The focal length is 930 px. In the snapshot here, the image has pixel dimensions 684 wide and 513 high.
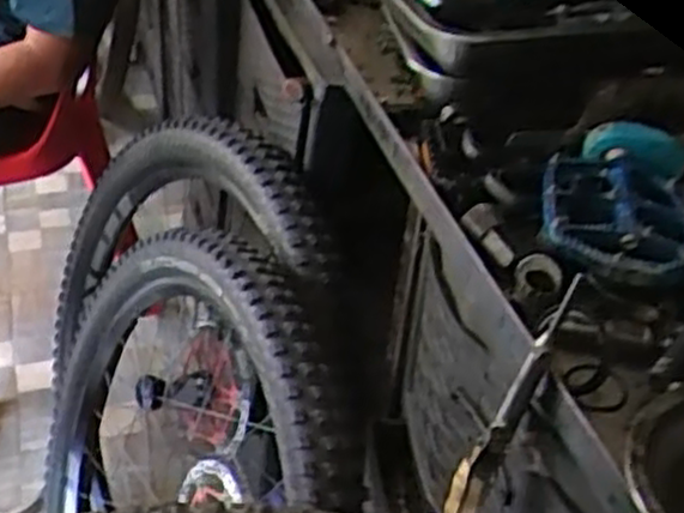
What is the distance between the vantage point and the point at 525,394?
521 millimetres

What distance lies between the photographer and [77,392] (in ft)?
4.04

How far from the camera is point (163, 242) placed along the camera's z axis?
3.366 ft

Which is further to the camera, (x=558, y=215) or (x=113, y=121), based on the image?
(x=113, y=121)

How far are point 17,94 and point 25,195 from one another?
29.85 inches

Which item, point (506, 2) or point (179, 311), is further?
point (179, 311)

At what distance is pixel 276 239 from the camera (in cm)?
99.1

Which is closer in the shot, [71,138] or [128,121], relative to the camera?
[71,138]

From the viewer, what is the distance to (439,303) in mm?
715

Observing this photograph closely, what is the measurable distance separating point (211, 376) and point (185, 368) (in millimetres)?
89

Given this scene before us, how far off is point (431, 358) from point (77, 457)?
66.2 cm

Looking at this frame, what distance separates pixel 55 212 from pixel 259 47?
1.04 meters

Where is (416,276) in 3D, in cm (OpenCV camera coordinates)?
(6.1, 1.6, 76.5)

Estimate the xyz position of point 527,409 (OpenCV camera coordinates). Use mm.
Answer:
(107, 89, 546)

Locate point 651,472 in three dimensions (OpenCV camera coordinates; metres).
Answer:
(0.154, 0.108, 0.472)

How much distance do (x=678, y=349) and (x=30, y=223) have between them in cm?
168.6

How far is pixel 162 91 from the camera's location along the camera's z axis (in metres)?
2.31

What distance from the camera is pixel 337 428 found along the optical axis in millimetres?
784

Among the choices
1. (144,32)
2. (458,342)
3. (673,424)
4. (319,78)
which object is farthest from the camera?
(144,32)

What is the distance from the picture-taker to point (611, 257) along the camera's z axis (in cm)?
56.5

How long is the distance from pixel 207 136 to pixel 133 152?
179 mm

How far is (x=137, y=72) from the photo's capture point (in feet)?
8.08

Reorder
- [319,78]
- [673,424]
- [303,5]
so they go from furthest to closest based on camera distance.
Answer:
1. [319,78]
2. [303,5]
3. [673,424]
